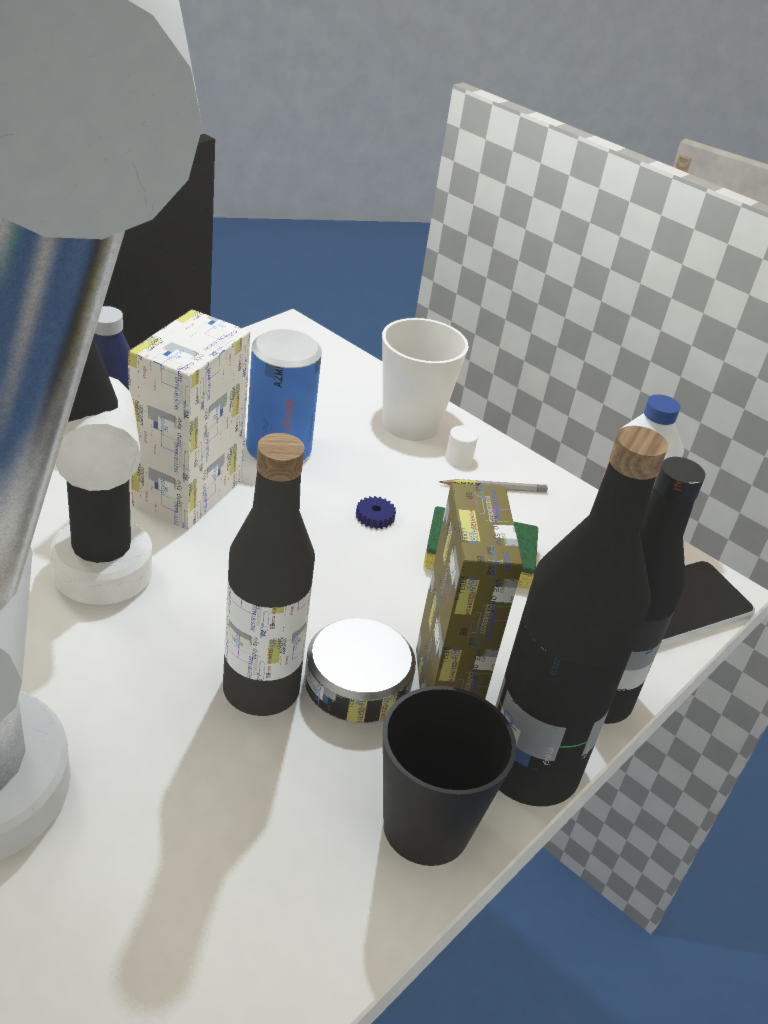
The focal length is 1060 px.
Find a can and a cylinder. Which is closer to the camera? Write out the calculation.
Can: at (358, 669), depth: about 80.6 cm
Cylinder: at (461, 446), depth: about 106.9 cm
Compare the depths: 80.6 < 106.9
Closer: can
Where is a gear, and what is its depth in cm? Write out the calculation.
Location: (375, 512)
Opposite edges: (356, 512), (395, 512)
Size in pixels = 395 - 356 = 39 px
True size: about 3.7 cm
Distance = focal length * true size / size in pixels = 1060 * 3.7 / 39 = 100.6 cm
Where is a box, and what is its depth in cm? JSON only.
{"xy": [469, 590], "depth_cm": 72.1}
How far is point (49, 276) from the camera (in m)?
0.462
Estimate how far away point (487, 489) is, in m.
0.768
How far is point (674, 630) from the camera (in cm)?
92.5
